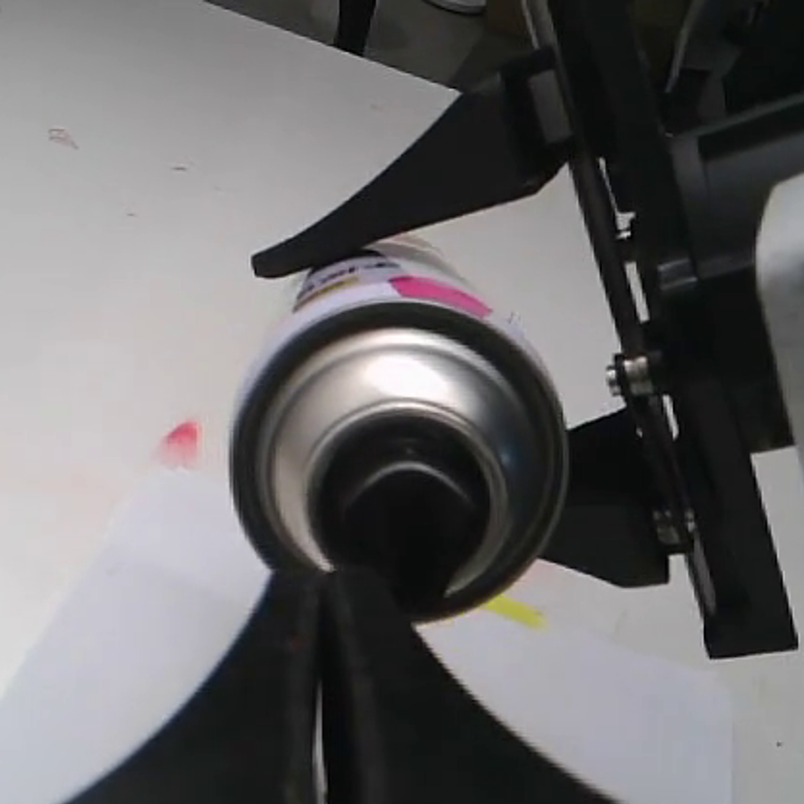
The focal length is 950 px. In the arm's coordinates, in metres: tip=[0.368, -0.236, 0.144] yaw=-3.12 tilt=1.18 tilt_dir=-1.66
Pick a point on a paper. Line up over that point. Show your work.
Paper: pixel (147, 639)
Where the gripper would land: below the picture
Gap right in the picture ≈ -0.012 m
Gap up in the picture ≈ 0.113 m
Picture right, in the arm's axes = (cos(yaw), sin(yaw)) = (cos(-3.12), sin(-3.12)) = (-1.000, -0.022)
Picture up, in the arm's axes = (-sin(yaw), cos(yaw)) = (0.022, -1.000)
Move = gap right × picture right + gap up × picture up = -0.012 × (-1.000, -0.022) + 0.113 × (0.022, -1.000) = (0.014, -0.113) m
New position = tip + move = (0.368, -0.236) + (0.014, -0.113) = (0.382, -0.349) m
Distance to move = √(0.014² + (-0.113)²) = 0.114 m
Lined up to begin with (within 0.02 m)? 0.114 ≥ 0.02, so no
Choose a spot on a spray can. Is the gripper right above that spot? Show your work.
Spray can: pixel (511, 413)
Where the gripper would land: below the picture
Gap right in the picture ≈ 0.030 m
Gap up in the picture ≈ 0.049 m
Picture right, in the arm's axes = (cos(yaw), sin(yaw)) = (cos(-3.12), sin(-3.12)) = (-1.000, -0.022)
Picture up, in the arm's axes = (-sin(yaw), cos(yaw)) = (0.022, -1.000)
Move = gap right × picture right + gap up × picture up = 0.030 × (-1.000, -0.022) + 0.049 × (0.022, -1.000) = (-0.029, -0.050) m
New position = tip + move = (0.368, -0.236) + (-0.029, -0.050) = (0.339, -0.286) m
Distance to move = √((-0.029)² + (-0.050)²) = 0.058 m
Lined up (within 0.02 m)? 0.058 ≥ 0.02, so no
